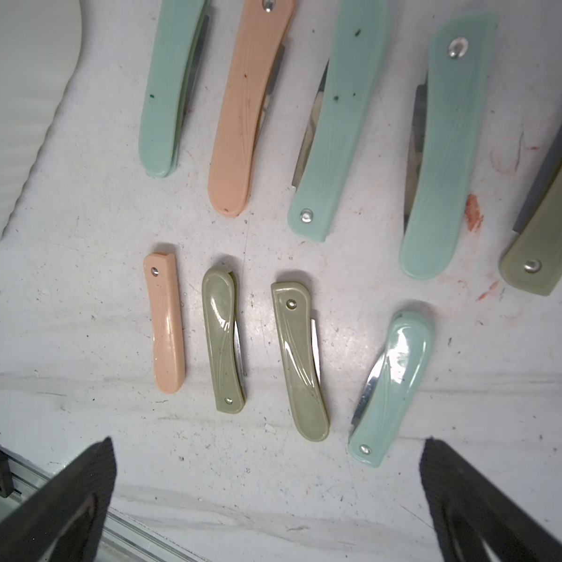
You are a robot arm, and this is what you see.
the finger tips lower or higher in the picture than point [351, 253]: lower
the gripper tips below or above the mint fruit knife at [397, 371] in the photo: below
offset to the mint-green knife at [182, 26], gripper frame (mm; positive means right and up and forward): (-40, 121, 118)
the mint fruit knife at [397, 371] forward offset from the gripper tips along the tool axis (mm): 65
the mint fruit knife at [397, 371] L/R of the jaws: right
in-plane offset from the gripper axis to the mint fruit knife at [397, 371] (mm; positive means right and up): (68, -25)
